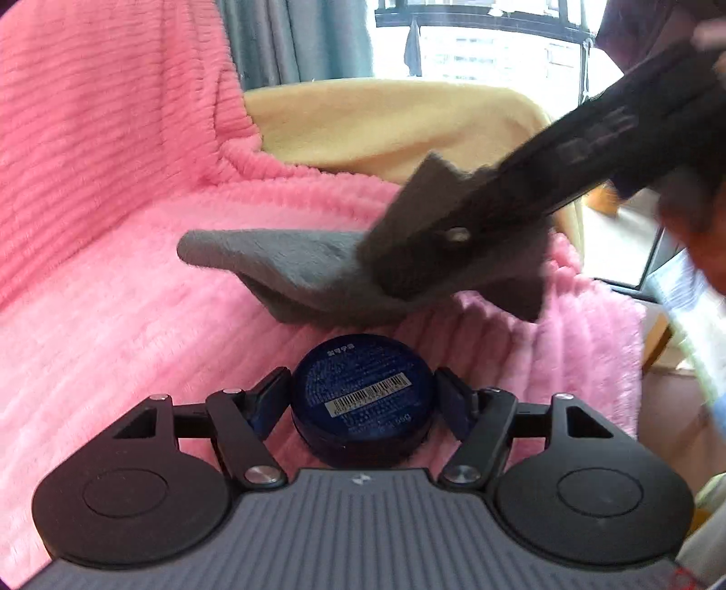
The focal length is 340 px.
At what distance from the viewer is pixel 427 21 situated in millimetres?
1210

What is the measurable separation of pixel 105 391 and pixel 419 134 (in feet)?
1.401

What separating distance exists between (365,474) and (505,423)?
4.0cm

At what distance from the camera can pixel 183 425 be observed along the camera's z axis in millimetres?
87

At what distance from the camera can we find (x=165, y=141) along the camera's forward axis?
393mm

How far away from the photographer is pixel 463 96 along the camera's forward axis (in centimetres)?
35.2

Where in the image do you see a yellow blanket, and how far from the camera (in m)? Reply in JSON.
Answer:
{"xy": [386, 122], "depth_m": 0.404}

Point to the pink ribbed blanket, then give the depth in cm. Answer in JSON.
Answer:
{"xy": [113, 317], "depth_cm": 21.1}

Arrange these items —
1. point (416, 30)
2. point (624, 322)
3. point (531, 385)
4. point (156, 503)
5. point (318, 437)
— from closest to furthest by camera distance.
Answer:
point (156, 503), point (318, 437), point (531, 385), point (624, 322), point (416, 30)

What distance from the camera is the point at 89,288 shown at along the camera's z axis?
0.242 metres

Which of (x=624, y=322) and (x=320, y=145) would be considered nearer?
(x=624, y=322)

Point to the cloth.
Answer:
(308,277)

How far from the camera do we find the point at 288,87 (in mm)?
422

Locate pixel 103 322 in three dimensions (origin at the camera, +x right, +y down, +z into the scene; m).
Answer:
(-0.200, 0.017, 0.206)

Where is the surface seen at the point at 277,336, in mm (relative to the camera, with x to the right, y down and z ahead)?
(-50, 23, 200)

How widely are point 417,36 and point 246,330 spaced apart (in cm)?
171.4

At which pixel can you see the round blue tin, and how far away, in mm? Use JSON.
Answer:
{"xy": [361, 396], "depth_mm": 124}

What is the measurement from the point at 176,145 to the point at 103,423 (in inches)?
16.38

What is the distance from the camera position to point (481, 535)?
0.045 meters

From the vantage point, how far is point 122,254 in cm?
29.5

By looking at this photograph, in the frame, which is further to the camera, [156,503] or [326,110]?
[326,110]

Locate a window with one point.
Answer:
(490, 49)
